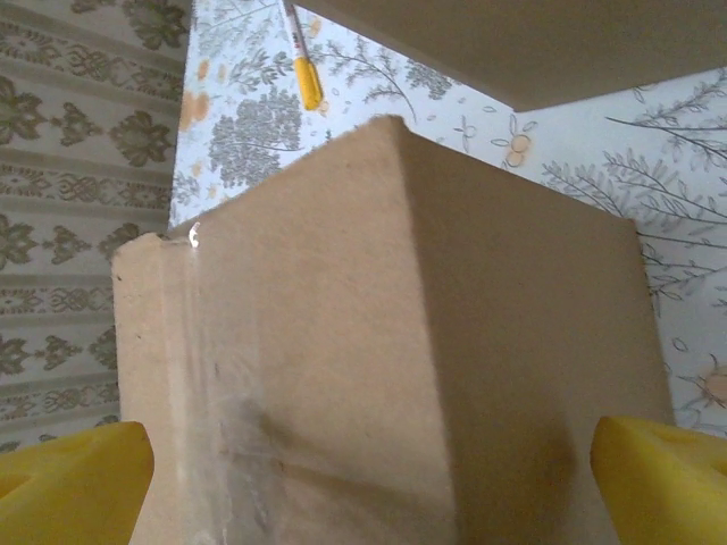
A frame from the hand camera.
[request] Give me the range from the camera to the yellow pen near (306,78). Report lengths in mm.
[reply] 336 millimeters.
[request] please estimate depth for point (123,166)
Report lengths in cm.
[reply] 55.1 centimeters.
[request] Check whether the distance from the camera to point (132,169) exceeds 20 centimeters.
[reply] Yep.
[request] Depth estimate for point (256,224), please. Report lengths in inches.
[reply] 3.7 inches.
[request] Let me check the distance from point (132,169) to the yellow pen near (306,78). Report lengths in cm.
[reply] 33.8 centimeters.
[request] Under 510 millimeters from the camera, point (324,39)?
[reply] Yep.
